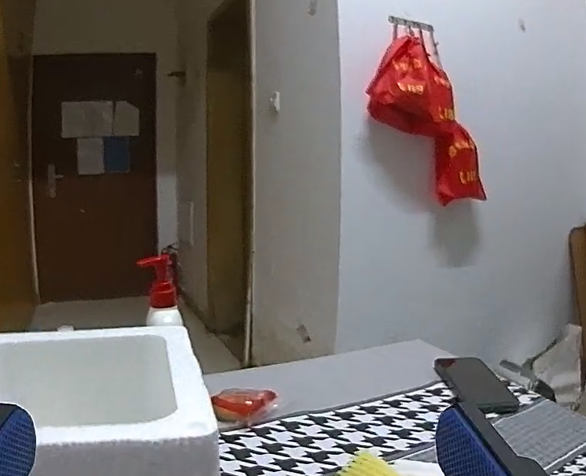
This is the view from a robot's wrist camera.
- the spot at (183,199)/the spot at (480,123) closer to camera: the spot at (480,123)
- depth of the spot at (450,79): 1.72 m
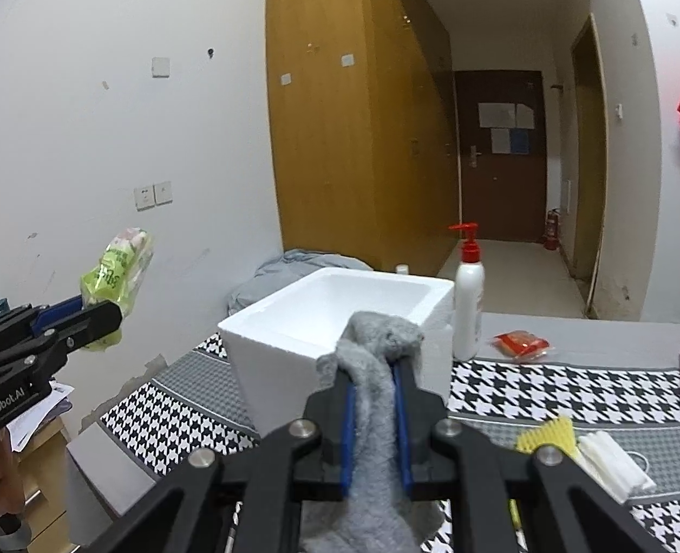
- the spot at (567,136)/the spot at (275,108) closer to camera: the spot at (275,108)
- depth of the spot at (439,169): 2.69 m
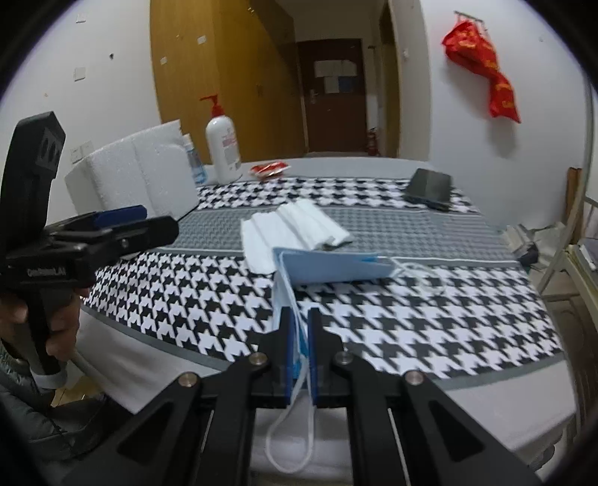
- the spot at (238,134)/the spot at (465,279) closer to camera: the spot at (465,279)
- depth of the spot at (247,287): 0.21 m
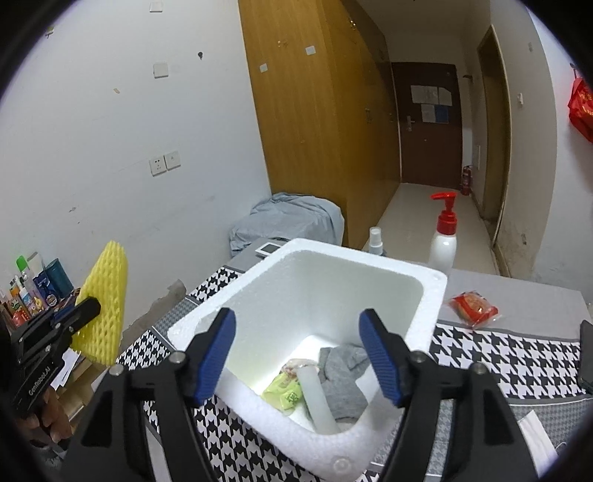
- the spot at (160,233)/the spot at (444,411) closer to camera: the spot at (444,411)
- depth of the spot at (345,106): 1.21 m
